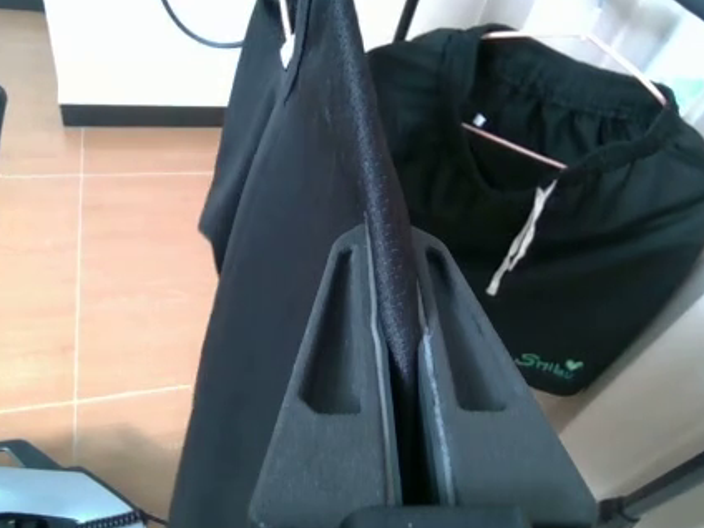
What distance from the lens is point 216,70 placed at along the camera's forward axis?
6.386ft

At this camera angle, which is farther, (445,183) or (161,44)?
(161,44)

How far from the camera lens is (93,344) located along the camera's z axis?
136.5 cm

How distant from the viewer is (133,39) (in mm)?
1774

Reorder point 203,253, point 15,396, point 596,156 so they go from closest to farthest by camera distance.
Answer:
point 596,156 → point 15,396 → point 203,253

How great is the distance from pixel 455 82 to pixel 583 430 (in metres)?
0.58

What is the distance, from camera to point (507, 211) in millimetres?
599

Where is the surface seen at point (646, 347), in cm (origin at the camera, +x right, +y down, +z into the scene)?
(37.5, 10.7, 67.8)

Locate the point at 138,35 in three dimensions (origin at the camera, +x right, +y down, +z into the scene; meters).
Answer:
(-0.713, -0.764, 1.774)

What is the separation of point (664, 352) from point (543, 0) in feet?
1.63

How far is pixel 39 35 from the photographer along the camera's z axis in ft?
7.06

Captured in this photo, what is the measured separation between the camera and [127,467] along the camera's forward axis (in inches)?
46.87

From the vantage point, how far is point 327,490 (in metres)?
0.07

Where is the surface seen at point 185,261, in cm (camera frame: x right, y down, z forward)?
(-50.4, -0.8, 160.9)

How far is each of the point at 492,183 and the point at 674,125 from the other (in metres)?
0.18

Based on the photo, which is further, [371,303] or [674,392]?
[674,392]

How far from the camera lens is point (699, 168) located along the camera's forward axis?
52.6cm

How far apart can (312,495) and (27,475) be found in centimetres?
105.1

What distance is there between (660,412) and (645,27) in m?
0.47

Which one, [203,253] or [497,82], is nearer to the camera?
[497,82]

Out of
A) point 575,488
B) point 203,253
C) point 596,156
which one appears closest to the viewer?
point 575,488

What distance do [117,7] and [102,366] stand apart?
114.3 cm

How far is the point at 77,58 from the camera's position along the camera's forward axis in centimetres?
175.3
